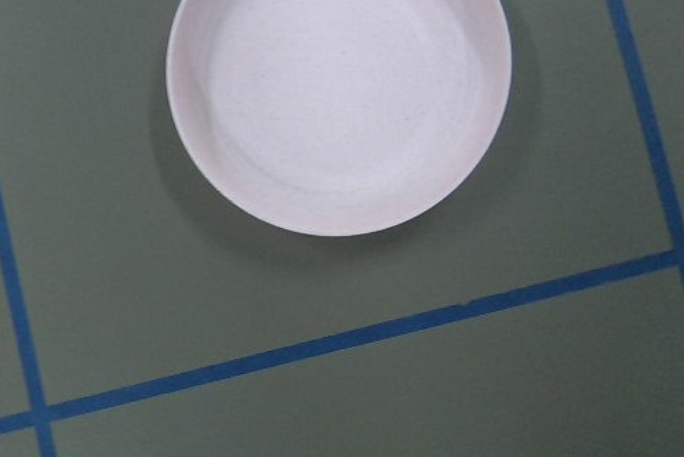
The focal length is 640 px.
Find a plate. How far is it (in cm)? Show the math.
Position in the image: (341, 40)
Endpoints: (167, 66), (510, 66)
Size in pixels = 510 - 167 = 343 px
Actual size ≈ 21.1 cm
Depth = focal length · actual size / size in pixels = 640 · 21.1 / 343 = 39.4 cm
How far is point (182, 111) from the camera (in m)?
0.397
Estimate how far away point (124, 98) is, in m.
0.418
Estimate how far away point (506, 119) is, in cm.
39.9
